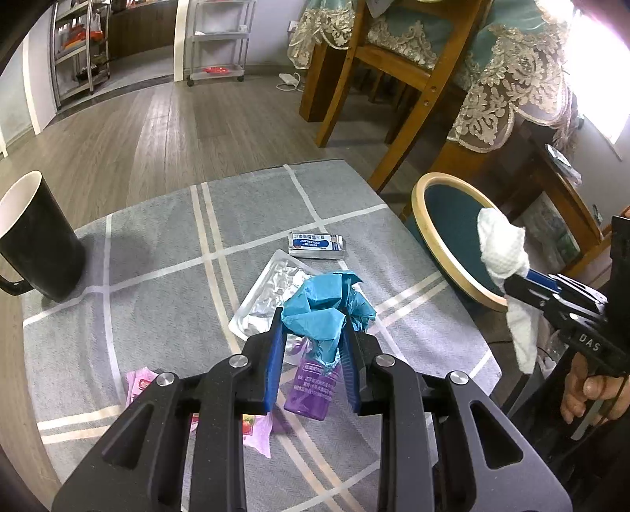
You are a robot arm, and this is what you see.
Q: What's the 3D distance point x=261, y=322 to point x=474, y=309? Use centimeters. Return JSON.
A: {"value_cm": 26.7}
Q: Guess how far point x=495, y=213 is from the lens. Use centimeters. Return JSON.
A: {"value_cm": 16.0}
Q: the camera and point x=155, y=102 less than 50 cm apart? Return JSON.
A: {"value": false}
